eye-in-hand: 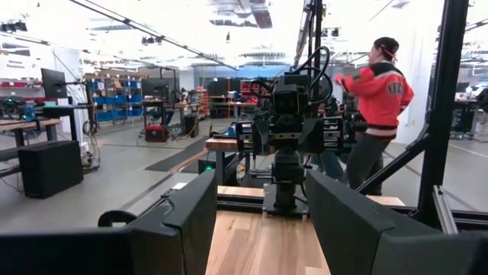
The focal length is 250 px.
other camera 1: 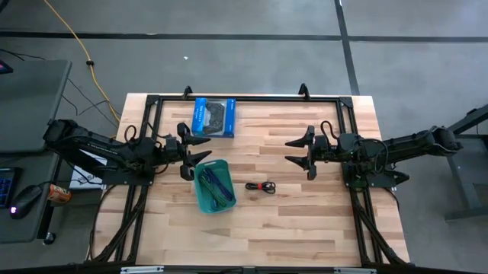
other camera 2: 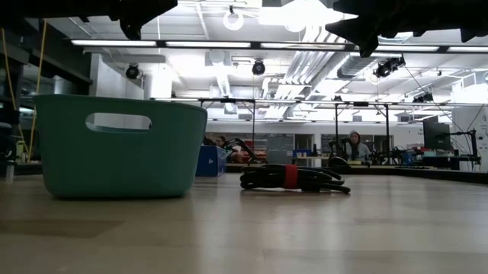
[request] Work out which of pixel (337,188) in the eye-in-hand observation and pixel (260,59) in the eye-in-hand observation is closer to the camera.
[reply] pixel (337,188) in the eye-in-hand observation
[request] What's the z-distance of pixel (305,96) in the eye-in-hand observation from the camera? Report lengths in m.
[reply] 0.44
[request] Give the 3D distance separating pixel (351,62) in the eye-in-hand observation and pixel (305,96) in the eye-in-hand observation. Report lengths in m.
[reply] 5.45
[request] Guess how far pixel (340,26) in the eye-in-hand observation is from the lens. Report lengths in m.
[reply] 5.14
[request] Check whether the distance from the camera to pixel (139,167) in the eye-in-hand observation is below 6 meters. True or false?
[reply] True.
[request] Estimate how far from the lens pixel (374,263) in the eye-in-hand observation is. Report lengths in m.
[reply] 0.06
